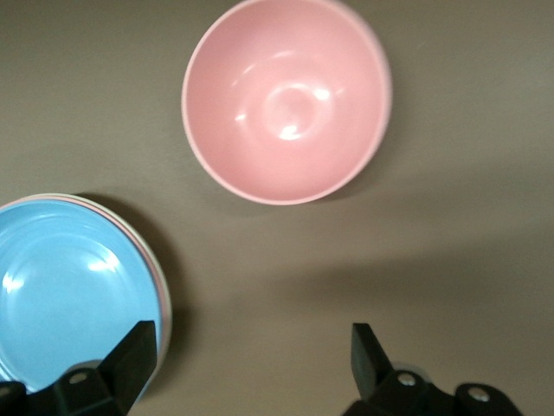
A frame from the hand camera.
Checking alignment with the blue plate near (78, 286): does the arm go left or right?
left
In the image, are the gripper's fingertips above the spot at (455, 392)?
yes
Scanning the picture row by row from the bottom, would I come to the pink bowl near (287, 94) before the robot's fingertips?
no
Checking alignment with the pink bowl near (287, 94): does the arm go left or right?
right
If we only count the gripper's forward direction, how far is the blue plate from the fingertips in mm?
138
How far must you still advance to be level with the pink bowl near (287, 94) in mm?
111
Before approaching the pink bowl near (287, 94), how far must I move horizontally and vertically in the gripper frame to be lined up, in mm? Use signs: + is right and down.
18, -136
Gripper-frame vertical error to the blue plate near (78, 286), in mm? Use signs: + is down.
26
